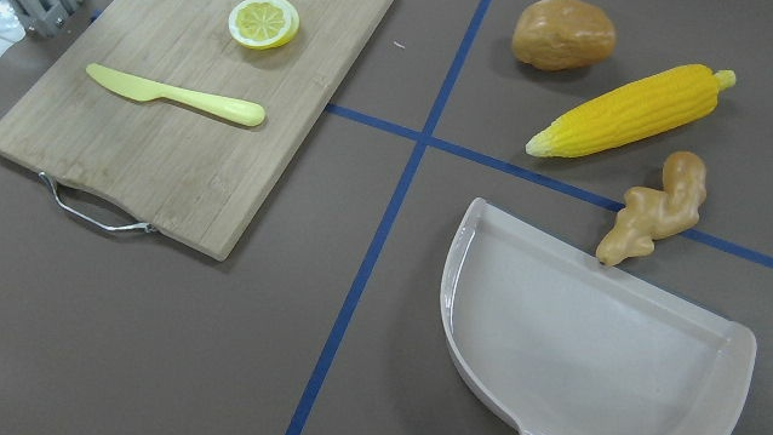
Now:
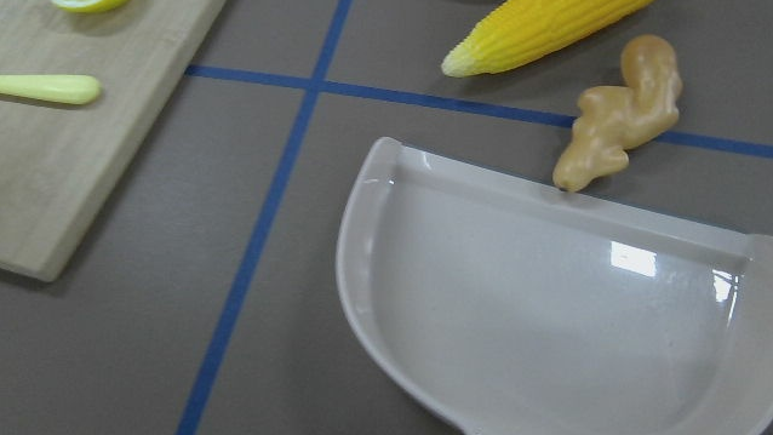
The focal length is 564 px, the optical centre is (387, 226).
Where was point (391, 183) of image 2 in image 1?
[475, 232]
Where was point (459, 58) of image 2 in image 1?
[540, 144]
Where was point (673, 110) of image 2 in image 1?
[694, 216]
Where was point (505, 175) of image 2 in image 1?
[561, 241]
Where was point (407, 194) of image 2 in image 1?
[485, 242]
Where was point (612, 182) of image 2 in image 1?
[638, 261]
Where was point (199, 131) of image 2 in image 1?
[333, 161]
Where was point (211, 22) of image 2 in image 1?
[349, 70]
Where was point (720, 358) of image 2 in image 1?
[690, 405]
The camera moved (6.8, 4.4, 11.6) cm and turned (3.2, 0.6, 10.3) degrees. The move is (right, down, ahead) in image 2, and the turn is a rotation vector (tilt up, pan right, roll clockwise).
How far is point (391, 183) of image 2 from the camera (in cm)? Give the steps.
Match in image 1: (475, 232)
Lens distortion: small
Corrected for the turn = (475, 232) rotated by (-3.2, -0.6, -10.3) degrees = (472, 248)
Shift in x = 472 - 391 = 81 px
Pixels from centre = 472 - 387 = 85 px
Depth = (focal length × move right - pixels from centre × move ahead) / shift = (564 × 6.8 - 85 × 11.6) / 81 = (3835.2 - 986) / 81 = 2849.2 / 81 = 35.2 cm
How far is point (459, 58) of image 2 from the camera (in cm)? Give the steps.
Match in image 1: (540, 144)
Lens distortion: small
Corrected for the turn = (540, 144) rotated by (-3.2, -0.6, -10.3) degrees = (518, 151)
Shift in y = 151 - 58 = 93 px
Pixels from centre = 151 - 226 = -75 px
Depth = (focal length × move down - pixels from centre × move ahead) / shift = (564 × 4.4 - (-75) × 11.6) / 93 = (2481.6 - (-870)) / 93 = 3351.6 / 93 = 36.0 cm
